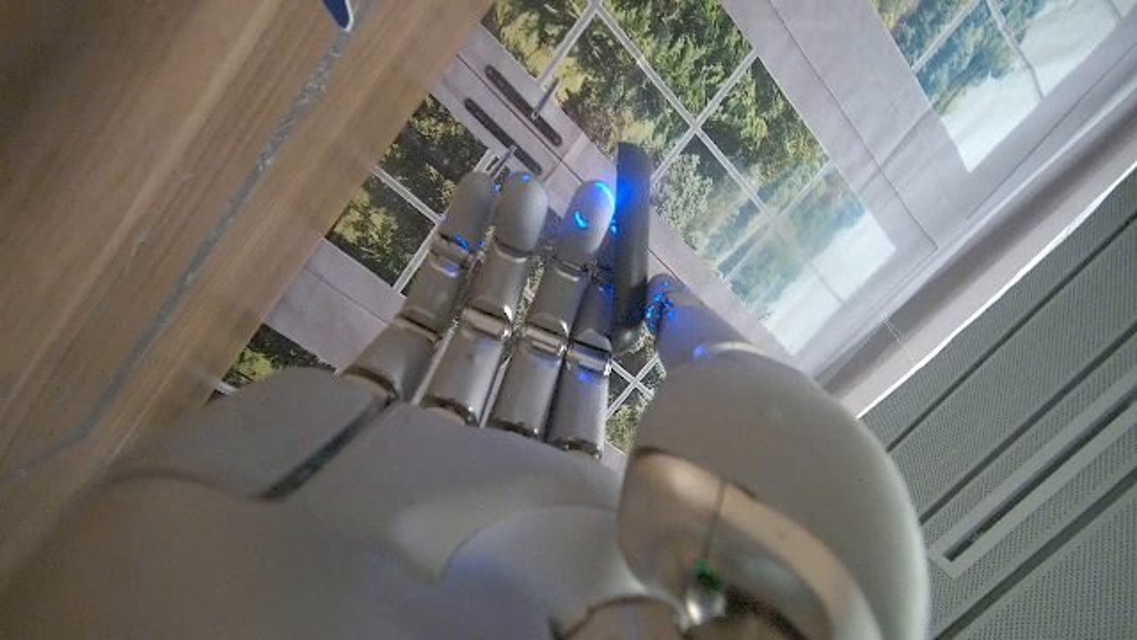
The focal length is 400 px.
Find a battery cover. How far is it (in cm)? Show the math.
Position in the image: (633, 232)
Edges: (627, 349), (634, 145)
Apparent size = sqrt((634 - 627)^2 + (349 - 145)^2) = 204 px
Physical size ≈ 6.3 cm
Distance = focal length * physical size / apparent size = 400 * 6.3 / 204 = 12.4 cm
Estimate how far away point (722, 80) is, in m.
0.540
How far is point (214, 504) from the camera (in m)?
0.050
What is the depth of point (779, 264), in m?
0.637
